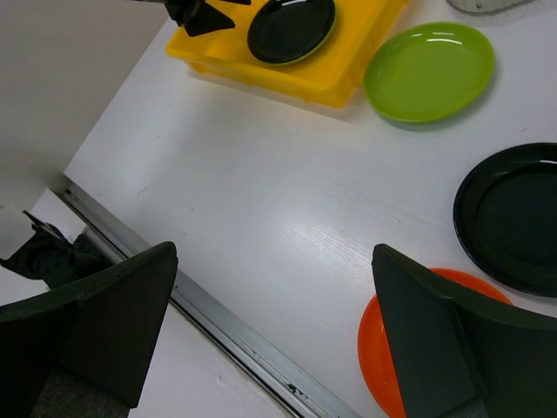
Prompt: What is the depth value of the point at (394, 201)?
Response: 39.3 centimetres

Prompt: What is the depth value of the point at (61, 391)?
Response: 7.5 centimetres

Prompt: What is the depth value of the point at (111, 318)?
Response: 9.5 centimetres

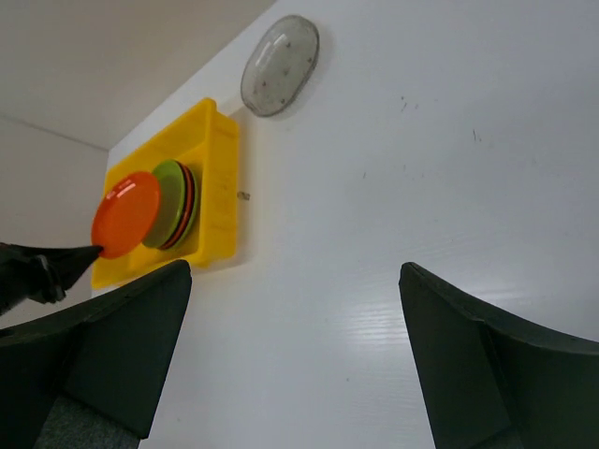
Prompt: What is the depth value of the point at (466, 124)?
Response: 33.3 centimetres

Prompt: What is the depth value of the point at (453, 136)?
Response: 33.9 centimetres

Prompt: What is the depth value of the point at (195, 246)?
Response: 58.2 centimetres

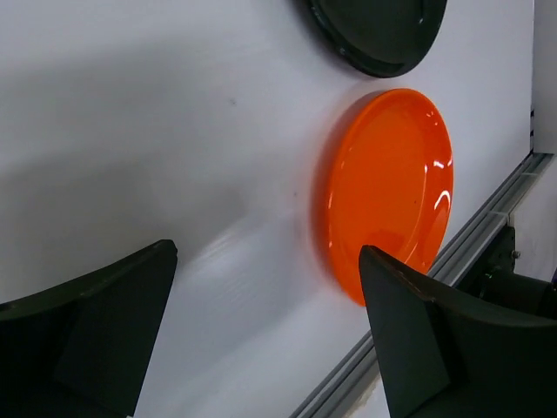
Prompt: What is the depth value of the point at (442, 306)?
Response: 7.9 centimetres

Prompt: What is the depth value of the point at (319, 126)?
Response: 20.0 centimetres

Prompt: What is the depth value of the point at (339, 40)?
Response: 18.1 centimetres

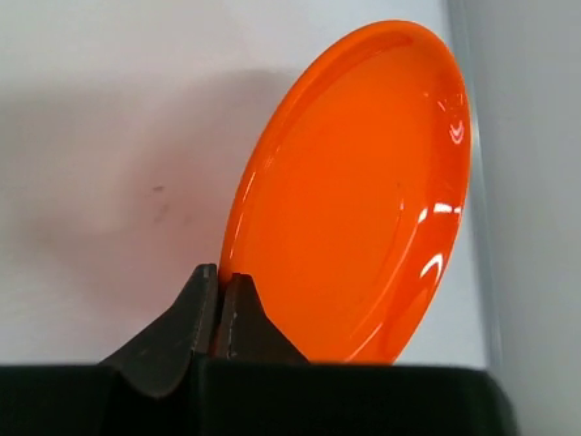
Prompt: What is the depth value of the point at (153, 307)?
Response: 22.7 centimetres

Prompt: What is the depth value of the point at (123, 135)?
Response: 21.7 centimetres

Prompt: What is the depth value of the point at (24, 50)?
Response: 18.8 centimetres

